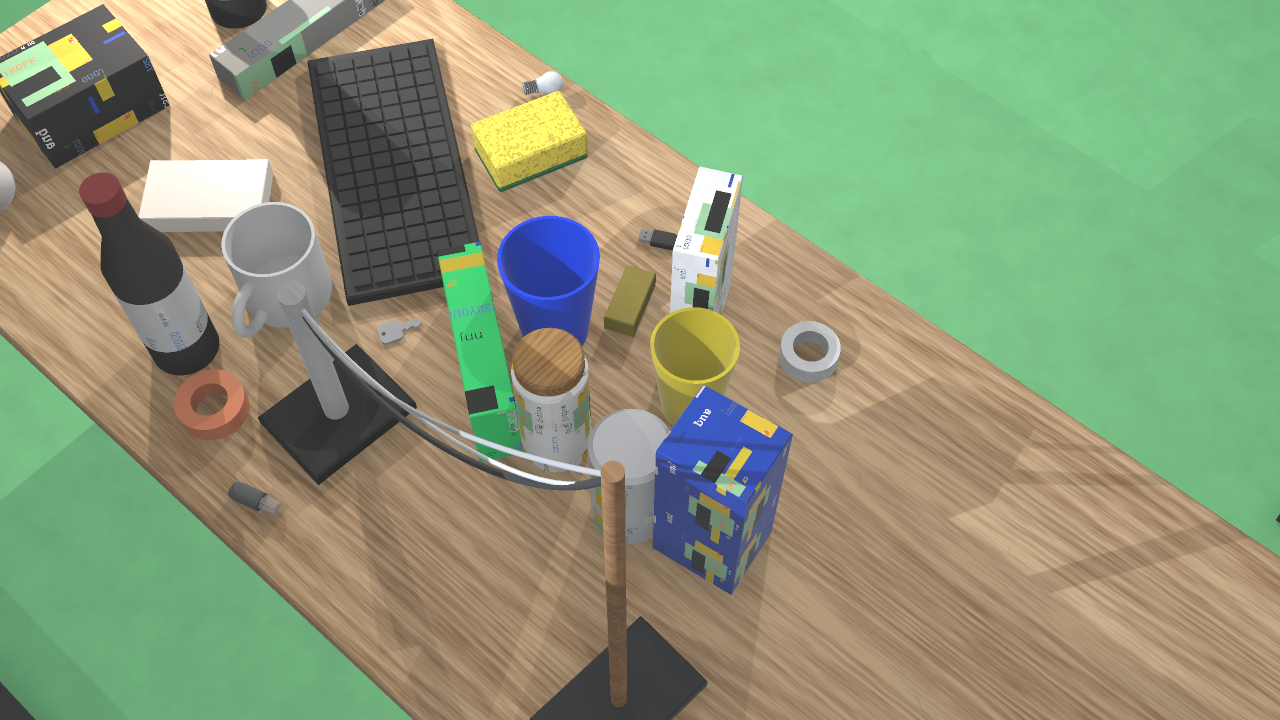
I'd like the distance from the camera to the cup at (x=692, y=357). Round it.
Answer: 118 centimetres
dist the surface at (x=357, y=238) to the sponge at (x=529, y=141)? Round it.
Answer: 19 centimetres
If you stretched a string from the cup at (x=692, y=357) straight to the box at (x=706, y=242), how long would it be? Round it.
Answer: 13 centimetres
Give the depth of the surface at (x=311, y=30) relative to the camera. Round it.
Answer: 138 centimetres
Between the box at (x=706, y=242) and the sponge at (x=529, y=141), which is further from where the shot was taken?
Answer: The sponge
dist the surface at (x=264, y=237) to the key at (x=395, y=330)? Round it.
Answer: 15 centimetres
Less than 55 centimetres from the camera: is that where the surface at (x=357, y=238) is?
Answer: Nope
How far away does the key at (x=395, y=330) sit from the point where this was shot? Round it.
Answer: 123 centimetres
